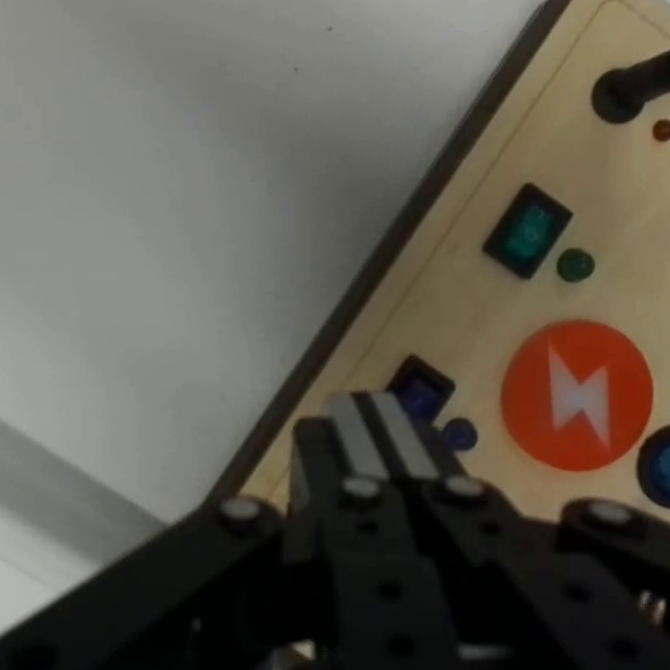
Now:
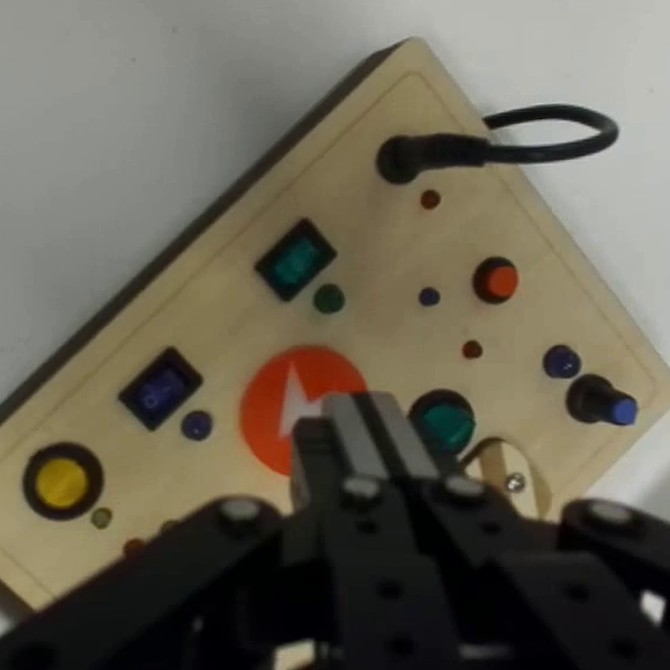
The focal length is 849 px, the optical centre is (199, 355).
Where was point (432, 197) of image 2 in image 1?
[665, 127]
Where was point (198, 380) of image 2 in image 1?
[449, 384]
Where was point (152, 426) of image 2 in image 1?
hidden
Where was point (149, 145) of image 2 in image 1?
[332, 154]
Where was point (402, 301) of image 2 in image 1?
[659, 250]
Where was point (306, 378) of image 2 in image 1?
[569, 359]
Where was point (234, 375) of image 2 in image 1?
[487, 371]
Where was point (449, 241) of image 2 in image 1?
out of view
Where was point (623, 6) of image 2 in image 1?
out of view
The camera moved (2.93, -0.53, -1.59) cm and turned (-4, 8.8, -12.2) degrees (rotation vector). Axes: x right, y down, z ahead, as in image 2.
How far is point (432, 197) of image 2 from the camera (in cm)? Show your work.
Match in image 1: (665, 127)
Lens distortion: small
With the camera's turn undone = (665, 127) rotated by (4, -8.8, 12.2) degrees = (555, 167)
Parallax in x = 555 - 432 = 123 px
Pixels from centre = 555 - 199 = 356 px
Depth = (focal length * move right - pixels from centre * move ahead) / parallax = (849 * 2.93 - 356 * (-1.59)) / 123 = (2487.57 - (-566.04)) / 123 = 3053.61 / 123 = 24.8 cm
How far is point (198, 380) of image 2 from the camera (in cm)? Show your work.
Match in image 1: (449, 384)
Lens distortion: small
With the camera's turn undone = (449, 384) rotated by (4, -8.8, 12.2) degrees = (308, 362)
Parallax in x = 308 - 198 = 110 px
Pixels from centre = 308 - 199 = 109 px
Depth = (focal length * move right - pixels from centre * move ahead) / parallax = (849 * 2.93 - 109 * (-1.59)) / 110 = (2487.57 - (-173.31)) / 110 = 2660.88 / 110 = 24.2 cm
